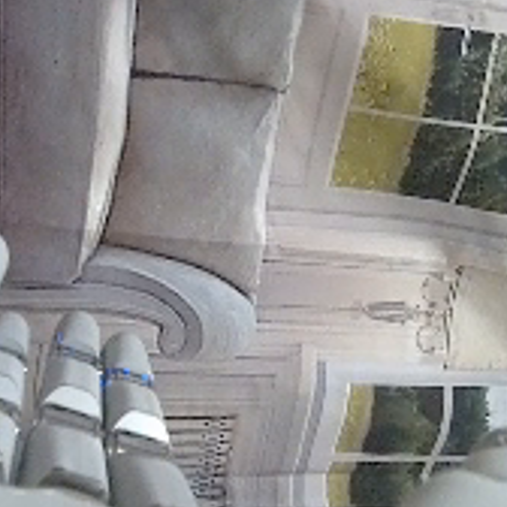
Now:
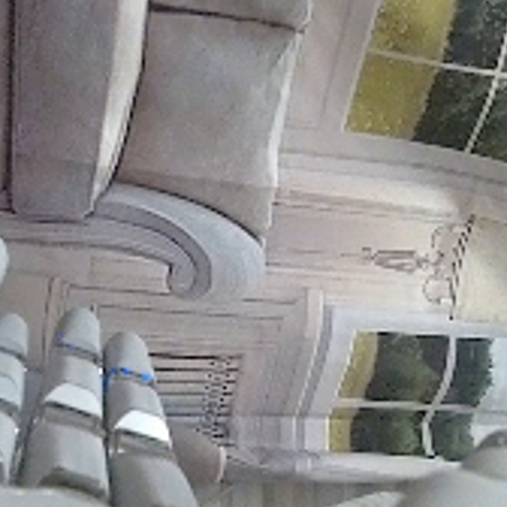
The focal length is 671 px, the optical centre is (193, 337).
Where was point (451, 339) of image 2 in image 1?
[446, 389]
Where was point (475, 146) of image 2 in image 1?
[460, 197]
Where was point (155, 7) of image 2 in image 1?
[138, 73]
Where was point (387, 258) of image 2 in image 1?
[378, 310]
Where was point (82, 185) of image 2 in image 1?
[69, 250]
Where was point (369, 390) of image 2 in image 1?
[367, 444]
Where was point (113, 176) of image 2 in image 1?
[100, 240]
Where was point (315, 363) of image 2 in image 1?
[311, 419]
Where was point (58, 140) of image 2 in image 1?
[44, 207]
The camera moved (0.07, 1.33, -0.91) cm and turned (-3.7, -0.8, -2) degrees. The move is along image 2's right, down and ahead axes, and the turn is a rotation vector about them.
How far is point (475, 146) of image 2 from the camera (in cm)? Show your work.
Same point in image 1: (460, 197)
Lens distortion: small, but non-square pixels can throw off triangulation
Estimated depth ≈ 68.1 cm
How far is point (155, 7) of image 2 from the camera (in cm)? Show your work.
Same point in image 1: (138, 73)
Lens distortion: small, but non-square pixels can throw off triangulation
Estimated depth ≈ 62.1 cm
